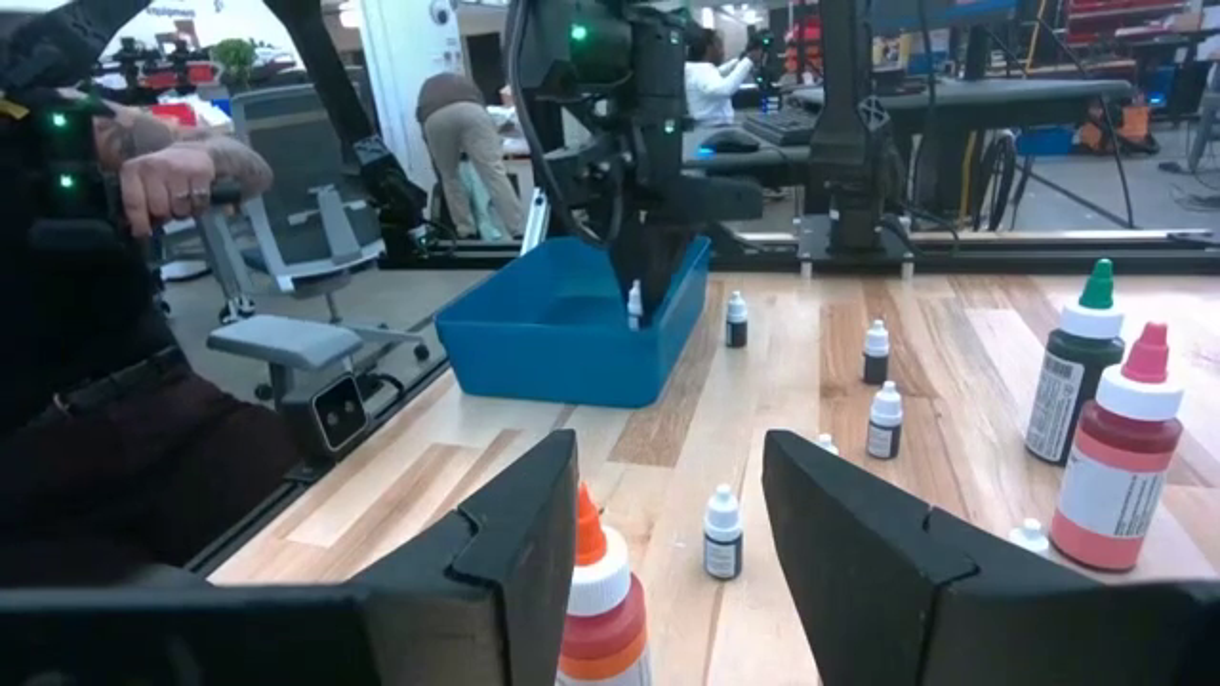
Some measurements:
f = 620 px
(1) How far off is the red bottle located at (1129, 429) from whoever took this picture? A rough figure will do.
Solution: 26 cm
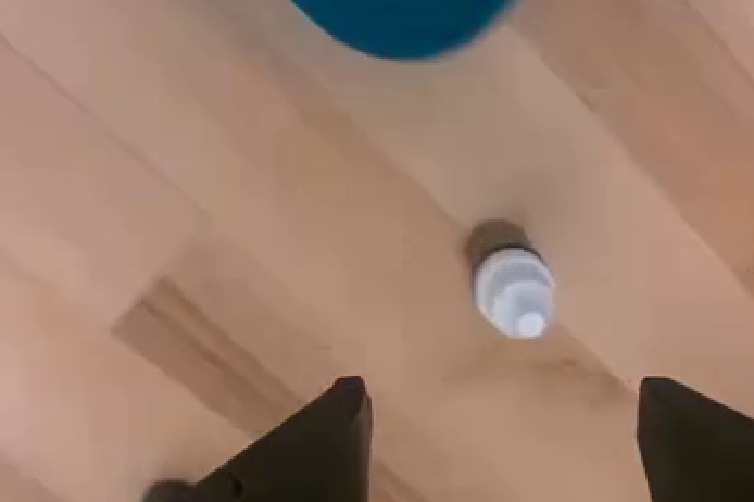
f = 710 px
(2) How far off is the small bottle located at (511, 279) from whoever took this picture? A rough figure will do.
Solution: 17 cm
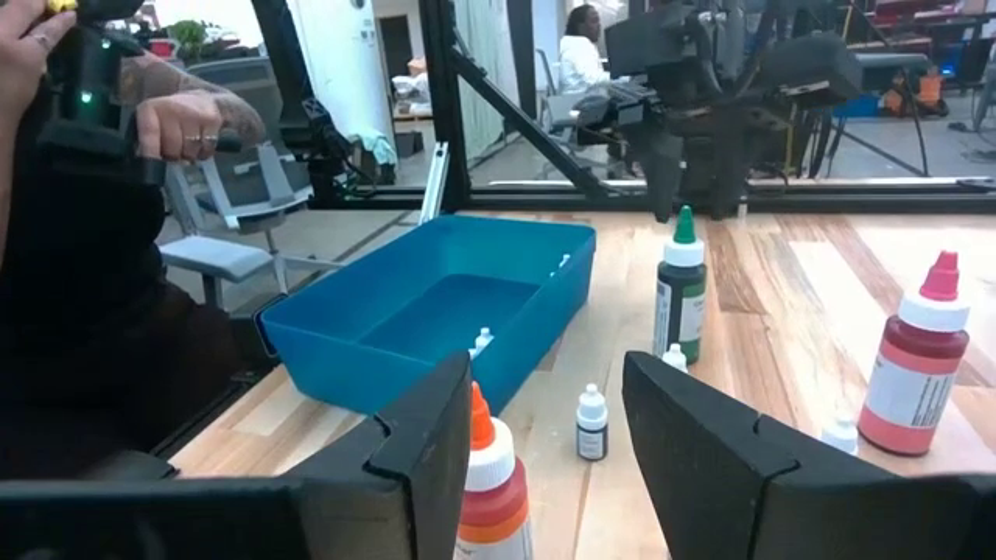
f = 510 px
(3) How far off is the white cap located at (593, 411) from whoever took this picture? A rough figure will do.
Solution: 30 cm
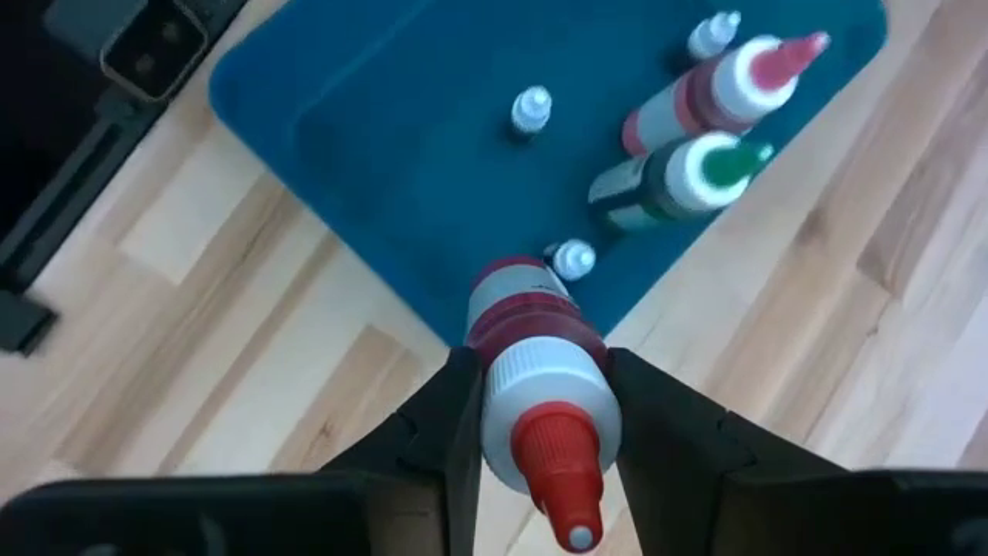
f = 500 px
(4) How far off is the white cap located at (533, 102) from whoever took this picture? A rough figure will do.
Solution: 23 cm
